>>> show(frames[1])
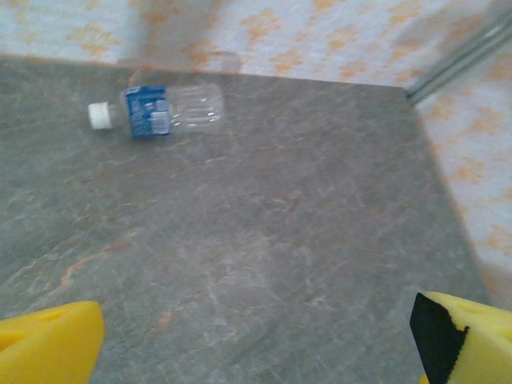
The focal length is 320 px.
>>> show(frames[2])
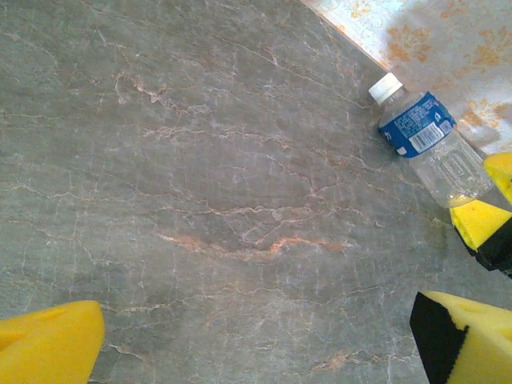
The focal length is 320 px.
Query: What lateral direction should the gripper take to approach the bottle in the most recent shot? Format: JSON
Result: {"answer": "right"}
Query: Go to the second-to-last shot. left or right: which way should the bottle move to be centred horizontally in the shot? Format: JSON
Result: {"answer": "right"}
